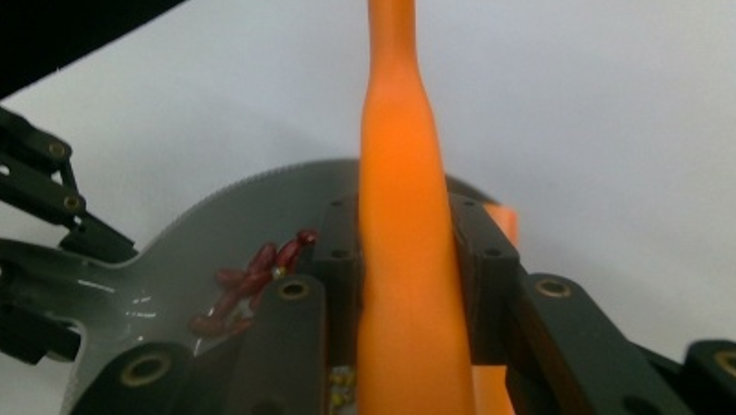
the point at (537,238) distance from viewpoint = 18.5 centimetres
depth of the point at (162,110) = 28.7 centimetres
closer one (the point at (180,404), the point at (630,143)) = the point at (180,404)
front-most of the point at (727,202), the point at (705,57) = the point at (727,202)
